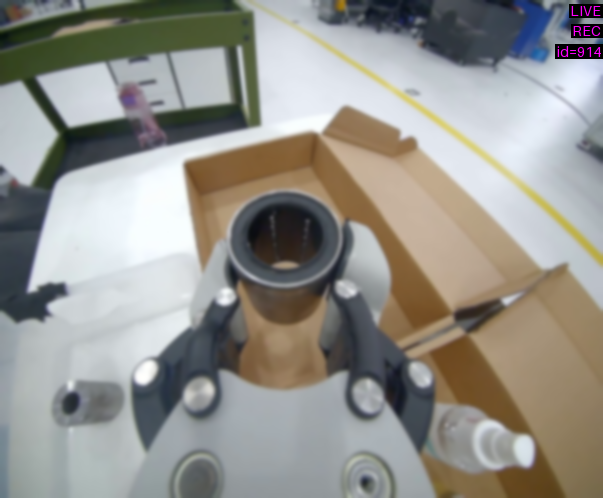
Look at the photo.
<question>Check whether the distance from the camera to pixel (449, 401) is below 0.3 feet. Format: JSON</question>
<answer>{"value": false}</answer>
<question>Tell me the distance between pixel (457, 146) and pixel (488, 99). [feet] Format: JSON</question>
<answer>{"value_ft": 3.9}</answer>
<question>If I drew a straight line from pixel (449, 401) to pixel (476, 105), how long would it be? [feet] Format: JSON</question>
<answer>{"value_ft": 8.8}</answer>
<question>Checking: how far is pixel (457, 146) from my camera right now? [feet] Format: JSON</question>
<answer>{"value_ft": 5.0}</answer>
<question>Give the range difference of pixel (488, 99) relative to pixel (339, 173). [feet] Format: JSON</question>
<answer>{"value_ft": 5.6}</answer>
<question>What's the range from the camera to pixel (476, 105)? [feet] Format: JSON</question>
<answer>{"value_ft": 6.3}</answer>
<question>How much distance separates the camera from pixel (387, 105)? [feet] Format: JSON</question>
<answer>{"value_ft": 6.0}</answer>
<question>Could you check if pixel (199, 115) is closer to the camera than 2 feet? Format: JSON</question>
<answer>{"value": false}</answer>
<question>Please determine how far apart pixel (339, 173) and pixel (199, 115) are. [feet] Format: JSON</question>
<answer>{"value_ft": 2.4}</answer>
